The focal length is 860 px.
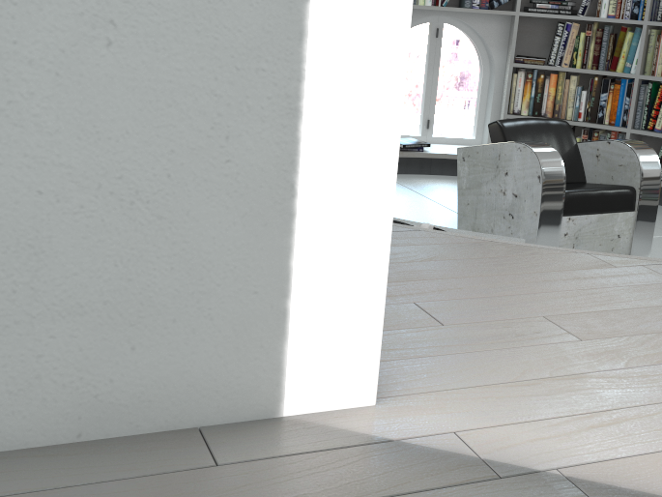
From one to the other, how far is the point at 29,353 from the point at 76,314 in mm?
81

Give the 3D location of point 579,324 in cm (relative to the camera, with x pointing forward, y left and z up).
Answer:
(183, -52, -16)

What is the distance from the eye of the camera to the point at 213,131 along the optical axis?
3.84 feet

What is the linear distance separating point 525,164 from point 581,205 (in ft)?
1.20

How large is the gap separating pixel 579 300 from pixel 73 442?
1208 mm

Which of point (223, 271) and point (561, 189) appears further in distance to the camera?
point (561, 189)

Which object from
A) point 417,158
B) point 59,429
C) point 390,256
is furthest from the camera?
point 417,158

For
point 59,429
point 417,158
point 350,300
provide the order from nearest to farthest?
point 59,429 < point 350,300 < point 417,158

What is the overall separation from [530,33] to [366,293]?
19.0 ft

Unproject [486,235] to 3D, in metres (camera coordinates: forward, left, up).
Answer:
(3.12, -0.56, 0.05)

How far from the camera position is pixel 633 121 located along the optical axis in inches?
246

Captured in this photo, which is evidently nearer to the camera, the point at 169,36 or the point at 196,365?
the point at 169,36

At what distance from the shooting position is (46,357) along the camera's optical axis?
1.18 meters

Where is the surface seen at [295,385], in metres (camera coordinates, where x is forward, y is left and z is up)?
(1.34, 0.06, -0.21)

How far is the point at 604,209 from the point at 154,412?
12.0 ft

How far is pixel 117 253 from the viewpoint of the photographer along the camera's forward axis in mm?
1171

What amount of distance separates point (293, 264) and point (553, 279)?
1.03 meters

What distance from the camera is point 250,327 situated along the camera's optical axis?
50.5 inches

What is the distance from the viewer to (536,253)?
91.3 inches

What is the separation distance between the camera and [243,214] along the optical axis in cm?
122

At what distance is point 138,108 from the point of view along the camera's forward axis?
44.2 inches

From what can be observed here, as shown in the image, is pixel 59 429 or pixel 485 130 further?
pixel 485 130

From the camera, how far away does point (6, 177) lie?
1084mm
